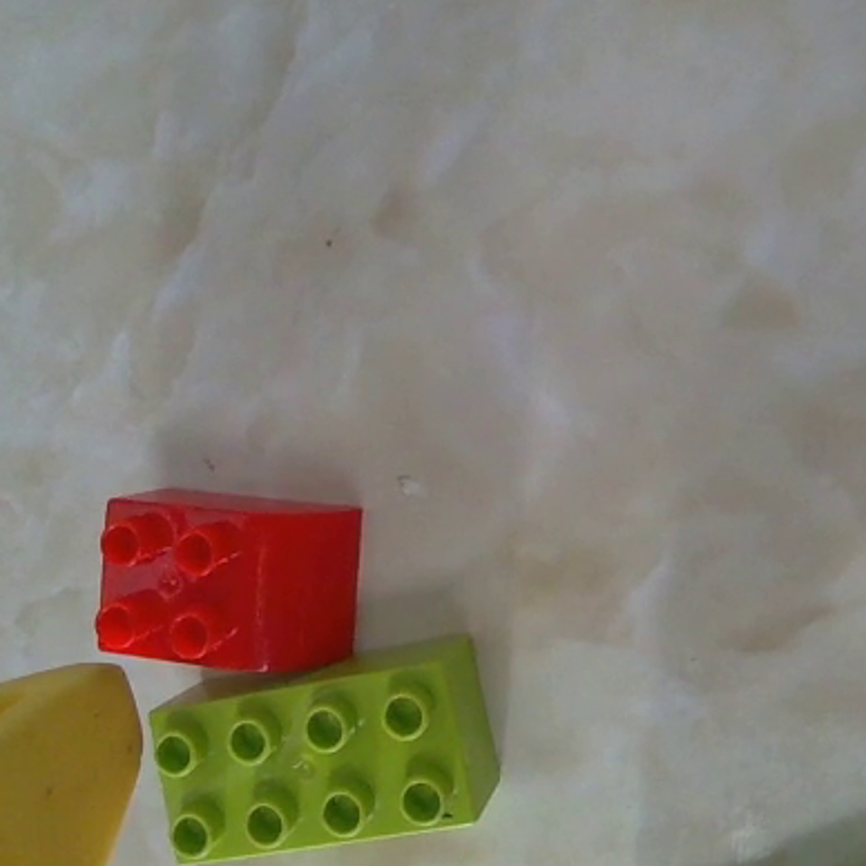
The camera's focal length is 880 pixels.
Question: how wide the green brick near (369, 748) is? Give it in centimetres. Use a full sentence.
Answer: To fit around the green brick near (369, 748), the fingers should spread 3.0 centimeters.

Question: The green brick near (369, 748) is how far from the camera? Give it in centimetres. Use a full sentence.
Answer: The green brick near (369, 748) has a depth from the camera of 16.6 centimeters.

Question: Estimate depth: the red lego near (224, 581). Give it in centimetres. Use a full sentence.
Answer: Judging by eye, the red lego near (224, 581) is 17.1 centimeters from the camera.

